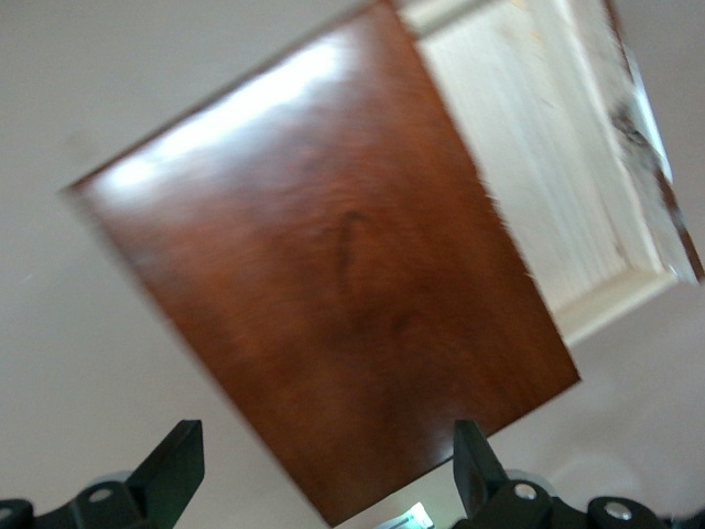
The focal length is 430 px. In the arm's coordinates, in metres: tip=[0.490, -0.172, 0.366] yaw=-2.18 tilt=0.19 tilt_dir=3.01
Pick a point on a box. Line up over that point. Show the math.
Box: at (332, 285)
Spot straight below the gripper: (322, 296)
Offset right in the image ≈ 0.008 m
Offset up in the image ≈ 0.008 m
Image right, in the arm's axes = (cos(yaw), sin(yaw)) = (cos(-2.18), sin(-2.18)) = (-0.572, -0.820)
Image up, in the arm's axes = (-sin(yaw), cos(yaw)) = (0.820, -0.572)
Move = offset right × image right + offset up × image up = 0.008 × (-0.572, -0.820) + 0.008 × (0.820, -0.572) = (0.002, -0.011) m
Target = tip + move = (0.490, -0.172) + (0.002, -0.011) = (0.492, -0.183) m
Distance to move = √(0.002² + (-0.011)²) = 0.011 m
Lined up to begin with (within 0.02 m)? 0.011 < 0.02, so yes
